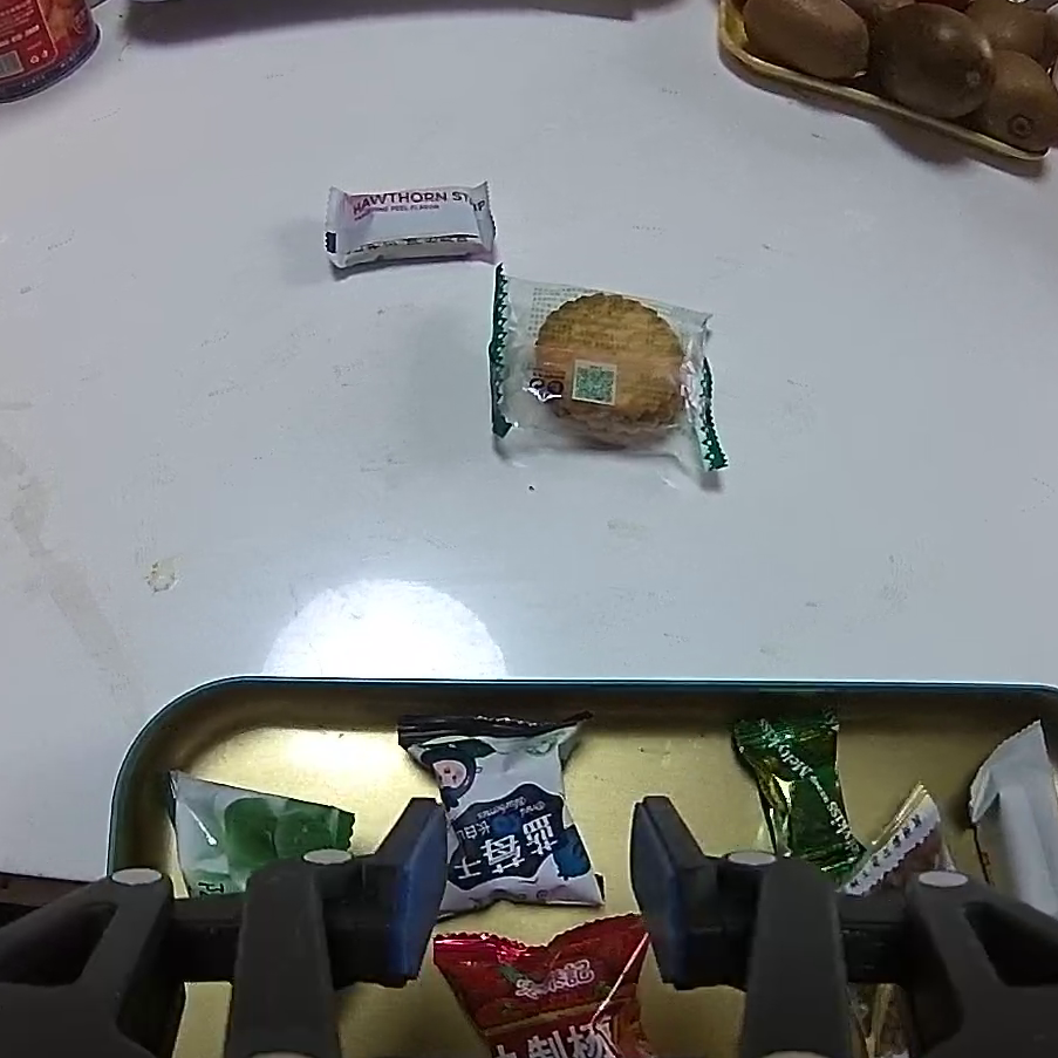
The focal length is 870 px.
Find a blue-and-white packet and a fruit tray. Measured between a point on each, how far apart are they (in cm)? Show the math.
Blue-and-white packet: at (513, 810), depth: about 22.5 cm
Fruit tray: at (884, 39), depth: about 32.9 cm
Difference across the image: about 36.8 cm
Depth difference = 32.9 - 22.5 = 10.4 cm
Total distance = sqrt(difference across the image^2 + depth difference^2) = sqrt(36.8^2 + 10.4^2) = 38.2 cm
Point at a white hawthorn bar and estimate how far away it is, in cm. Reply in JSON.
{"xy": [409, 224], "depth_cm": 30.3}
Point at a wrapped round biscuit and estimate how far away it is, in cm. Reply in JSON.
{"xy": [606, 369], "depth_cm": 27.8}
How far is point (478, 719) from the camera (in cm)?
23.5
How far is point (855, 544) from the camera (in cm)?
29.3
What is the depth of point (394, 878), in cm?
10.6
